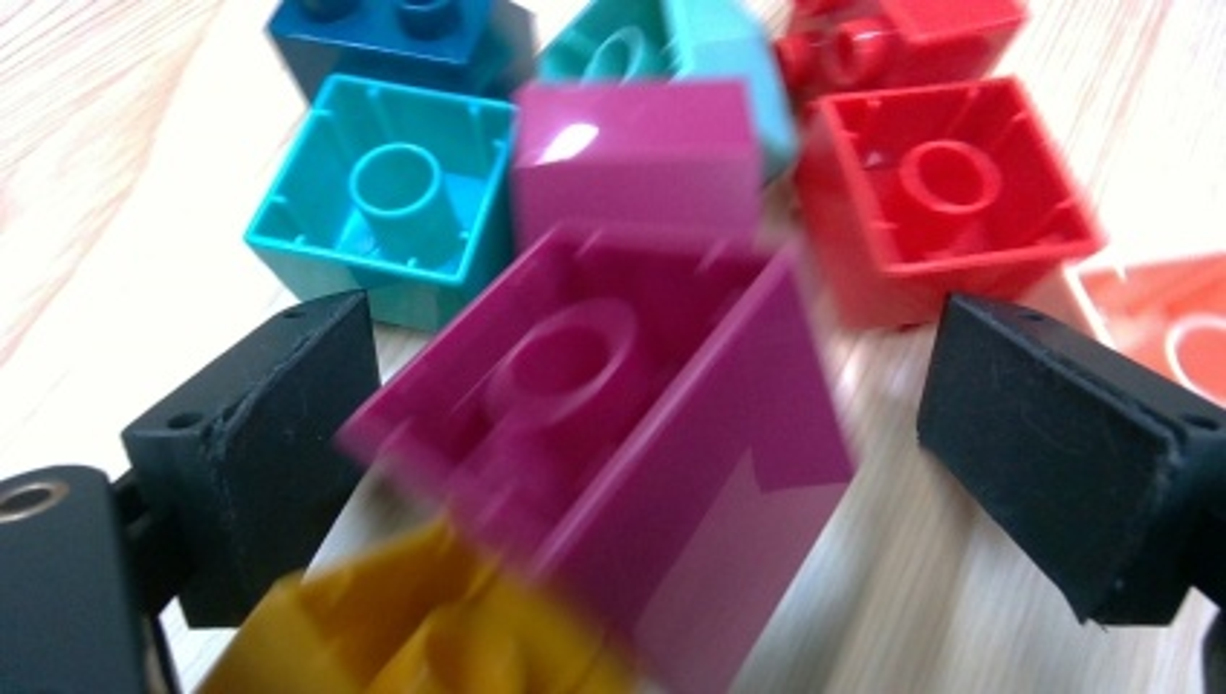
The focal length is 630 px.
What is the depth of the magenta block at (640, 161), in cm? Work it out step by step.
Physical span ≈ 2.9 cm
Edges: (512, 166), (757, 157)
Span in pixels = √((757 - 512)² + (166 - 157)²) = 245 px
Distance from the camera = focal length · physical span / span in pixels = 630 · 2.9 / 245 = 7.5 cm
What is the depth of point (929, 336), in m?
0.11
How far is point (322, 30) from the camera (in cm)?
9.3
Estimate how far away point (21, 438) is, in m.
0.10
